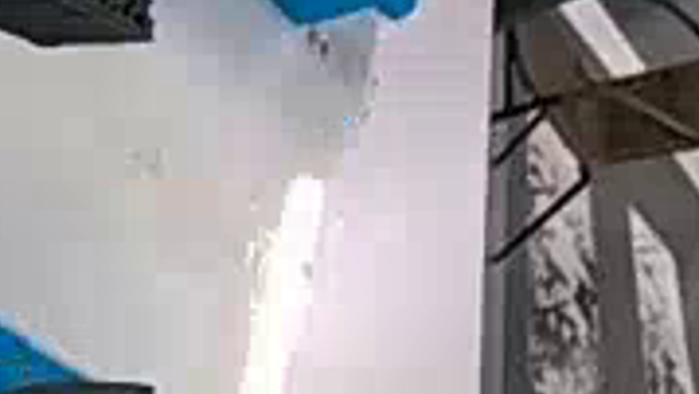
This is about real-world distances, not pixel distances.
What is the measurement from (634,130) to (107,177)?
5.323 feet

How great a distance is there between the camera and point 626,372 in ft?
8.645

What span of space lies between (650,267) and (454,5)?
8.887ft

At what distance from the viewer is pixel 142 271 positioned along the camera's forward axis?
0.384m

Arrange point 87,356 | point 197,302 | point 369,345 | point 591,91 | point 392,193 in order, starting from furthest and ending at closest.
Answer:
point 591,91, point 392,193, point 369,345, point 197,302, point 87,356

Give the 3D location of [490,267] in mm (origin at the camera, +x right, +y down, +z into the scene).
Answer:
(379, 188, 2238)

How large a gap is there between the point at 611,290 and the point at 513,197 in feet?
1.989

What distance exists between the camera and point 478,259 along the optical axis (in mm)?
621

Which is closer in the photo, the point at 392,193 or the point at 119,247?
the point at 119,247

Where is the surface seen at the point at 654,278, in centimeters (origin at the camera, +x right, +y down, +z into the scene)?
(119.2, 32.1, 320.8)

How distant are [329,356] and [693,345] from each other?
10.288 ft

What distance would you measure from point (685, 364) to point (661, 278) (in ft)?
1.203

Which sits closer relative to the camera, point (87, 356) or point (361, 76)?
point (87, 356)

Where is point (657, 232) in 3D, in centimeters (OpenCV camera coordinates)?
(130.7, 14.9, 347.4)

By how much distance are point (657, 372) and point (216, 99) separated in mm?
2724

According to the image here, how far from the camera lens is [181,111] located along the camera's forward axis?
0.444m

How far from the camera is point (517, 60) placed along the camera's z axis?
6.154 feet

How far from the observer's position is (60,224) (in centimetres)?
36.4

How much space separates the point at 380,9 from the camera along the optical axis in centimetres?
50.7

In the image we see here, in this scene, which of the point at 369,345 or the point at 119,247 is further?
the point at 369,345

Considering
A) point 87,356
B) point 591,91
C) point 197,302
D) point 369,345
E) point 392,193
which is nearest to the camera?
point 87,356

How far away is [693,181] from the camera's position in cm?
432.2

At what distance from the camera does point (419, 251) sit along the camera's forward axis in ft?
1.848
